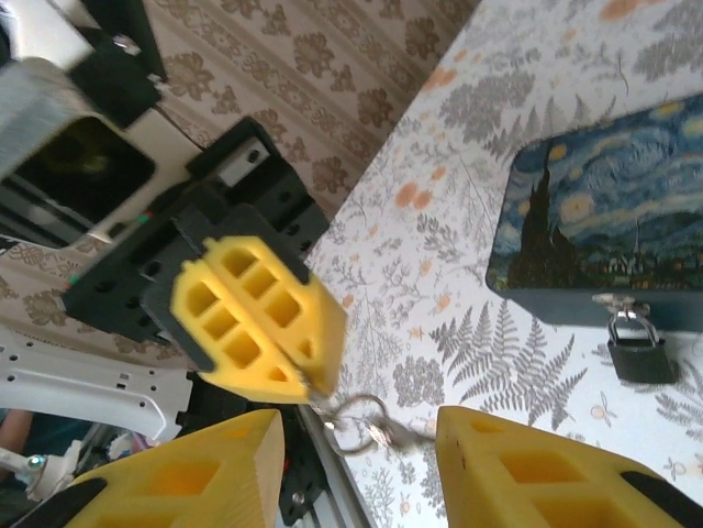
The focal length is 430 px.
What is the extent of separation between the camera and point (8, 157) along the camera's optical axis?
0.338 feet

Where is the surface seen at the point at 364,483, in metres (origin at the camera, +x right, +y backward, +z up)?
(0.009, -0.414, -0.213)

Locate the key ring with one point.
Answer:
(354, 421)

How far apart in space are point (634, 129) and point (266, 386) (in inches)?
10.99

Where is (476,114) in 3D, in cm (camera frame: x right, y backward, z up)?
(15.4, -54.2, 18.8)

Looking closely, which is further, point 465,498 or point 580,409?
point 580,409

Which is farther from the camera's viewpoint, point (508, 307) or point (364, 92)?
point (364, 92)

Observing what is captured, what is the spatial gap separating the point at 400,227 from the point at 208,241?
1.396 feet

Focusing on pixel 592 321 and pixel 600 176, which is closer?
pixel 600 176

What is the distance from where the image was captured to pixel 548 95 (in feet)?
1.51

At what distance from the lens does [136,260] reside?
158mm

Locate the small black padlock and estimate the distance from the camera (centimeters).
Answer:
[640,354], 25.8 centimeters

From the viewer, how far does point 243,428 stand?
0.269 feet

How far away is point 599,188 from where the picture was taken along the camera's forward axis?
0.901 feet

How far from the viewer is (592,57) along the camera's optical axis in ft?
1.43

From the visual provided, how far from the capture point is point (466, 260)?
44.3 cm

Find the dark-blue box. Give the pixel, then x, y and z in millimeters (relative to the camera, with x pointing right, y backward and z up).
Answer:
[593, 215], at (152, -270, 31)

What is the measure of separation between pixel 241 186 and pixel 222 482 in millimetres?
138

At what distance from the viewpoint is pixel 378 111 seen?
2.489 ft

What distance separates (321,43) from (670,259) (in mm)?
615
